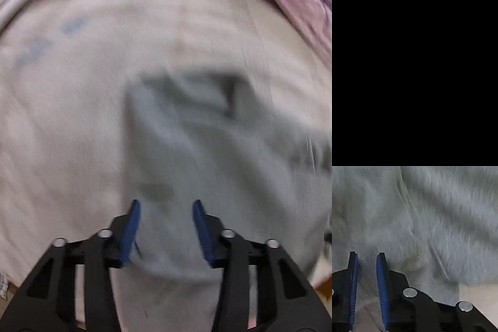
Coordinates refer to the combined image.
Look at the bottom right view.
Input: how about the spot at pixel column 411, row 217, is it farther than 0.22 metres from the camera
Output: no
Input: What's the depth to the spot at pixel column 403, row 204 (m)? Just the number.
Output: 0.130
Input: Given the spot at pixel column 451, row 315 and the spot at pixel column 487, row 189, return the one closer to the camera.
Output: spot at pixel column 451, row 315
